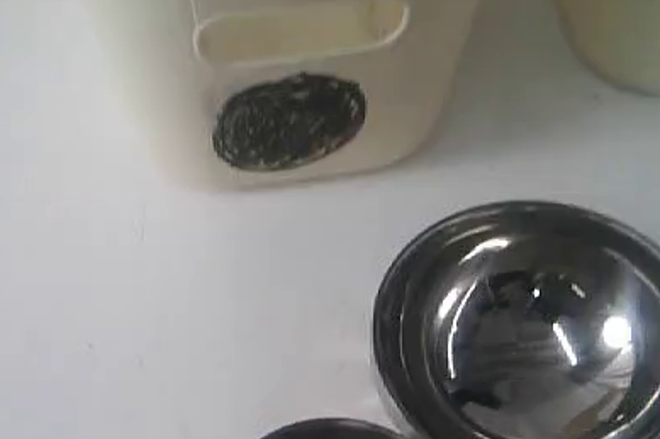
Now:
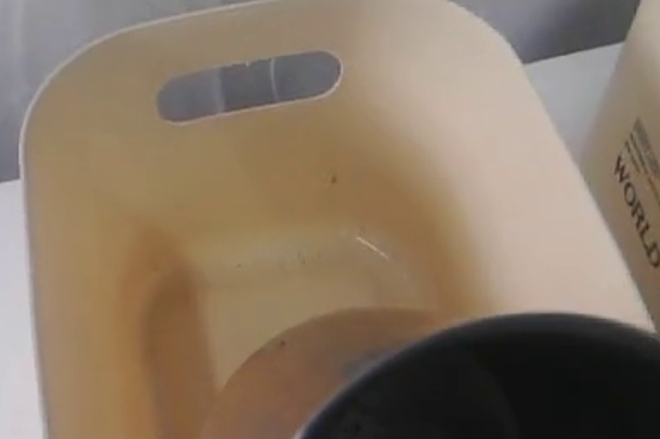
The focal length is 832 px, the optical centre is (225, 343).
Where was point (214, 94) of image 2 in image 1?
out of view
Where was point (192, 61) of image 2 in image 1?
out of view
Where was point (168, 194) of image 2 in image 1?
out of view
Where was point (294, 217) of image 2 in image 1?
out of view
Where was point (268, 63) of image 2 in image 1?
out of view
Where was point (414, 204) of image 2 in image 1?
out of view
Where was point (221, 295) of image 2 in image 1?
out of view
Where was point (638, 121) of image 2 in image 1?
out of view
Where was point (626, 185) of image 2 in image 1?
out of view
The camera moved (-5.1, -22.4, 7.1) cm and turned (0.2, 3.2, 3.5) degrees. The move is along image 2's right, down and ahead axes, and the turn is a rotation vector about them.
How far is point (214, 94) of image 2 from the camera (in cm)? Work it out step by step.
Match in image 1: out of view, so can't triangulate
Estimated depth ≈ 52.6 cm
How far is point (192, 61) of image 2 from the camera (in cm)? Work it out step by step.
Match in image 1: out of view, so can't triangulate
Estimated depth ≈ 32.2 cm
